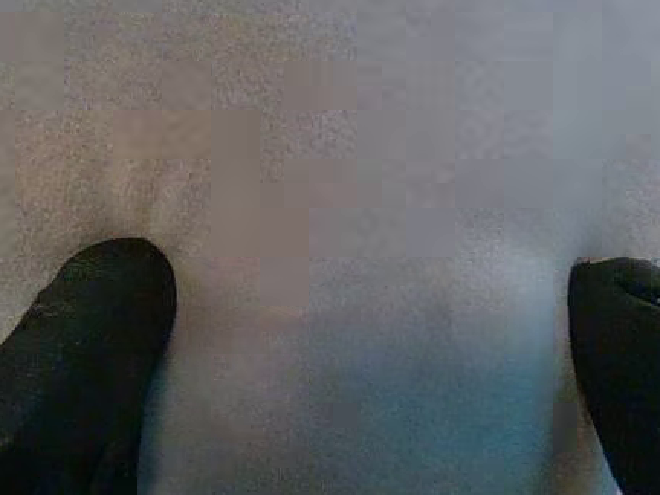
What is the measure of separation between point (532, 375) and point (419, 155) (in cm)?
3.7

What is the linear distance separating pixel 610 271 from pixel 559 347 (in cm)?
1.5

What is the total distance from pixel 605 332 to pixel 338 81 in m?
0.050

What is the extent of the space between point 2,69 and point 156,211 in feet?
0.092

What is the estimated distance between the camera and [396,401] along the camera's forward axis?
0.095 meters

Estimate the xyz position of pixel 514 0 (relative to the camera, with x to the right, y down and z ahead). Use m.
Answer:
(0.026, -0.035, 0.090)

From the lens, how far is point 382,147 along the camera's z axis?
0.091m

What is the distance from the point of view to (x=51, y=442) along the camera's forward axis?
0.062 m

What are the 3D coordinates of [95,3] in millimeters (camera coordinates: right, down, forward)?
(-32, -33, 83)

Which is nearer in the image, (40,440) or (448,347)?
(40,440)

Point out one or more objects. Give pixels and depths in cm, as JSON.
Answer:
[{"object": "grey fabric", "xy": [355, 95], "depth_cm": 8.9}]

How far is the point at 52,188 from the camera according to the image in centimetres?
8.8

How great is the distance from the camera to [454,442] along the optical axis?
9.6cm

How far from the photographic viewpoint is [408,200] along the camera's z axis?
92 millimetres

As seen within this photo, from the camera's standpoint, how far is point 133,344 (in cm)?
8.1

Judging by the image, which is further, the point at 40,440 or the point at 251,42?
the point at 251,42

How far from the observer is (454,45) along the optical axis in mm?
89
